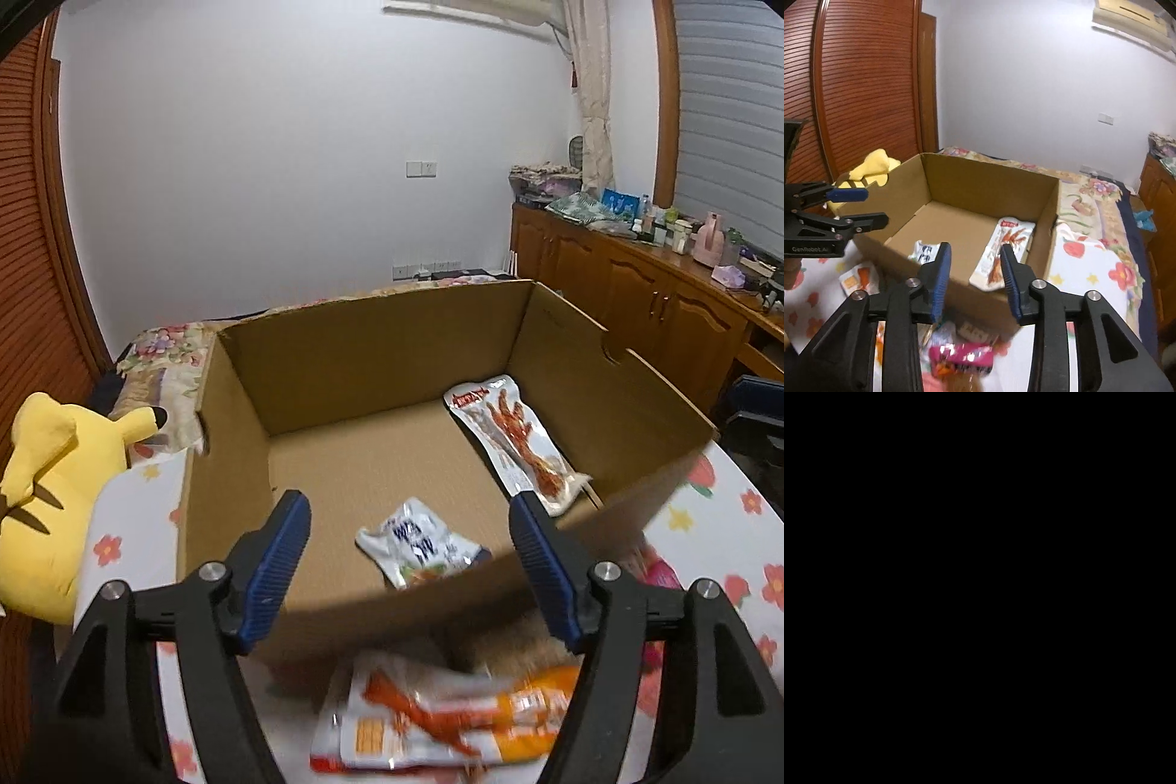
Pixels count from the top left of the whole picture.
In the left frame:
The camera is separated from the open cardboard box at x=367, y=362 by 0.34 m.
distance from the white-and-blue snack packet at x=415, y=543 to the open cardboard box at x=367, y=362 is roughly 0.17 m
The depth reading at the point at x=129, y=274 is 1.58 m.
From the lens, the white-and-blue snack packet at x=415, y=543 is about 0.24 m away.
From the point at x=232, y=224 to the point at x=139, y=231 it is 0.53 m.
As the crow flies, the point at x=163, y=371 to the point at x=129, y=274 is 1.17 m.
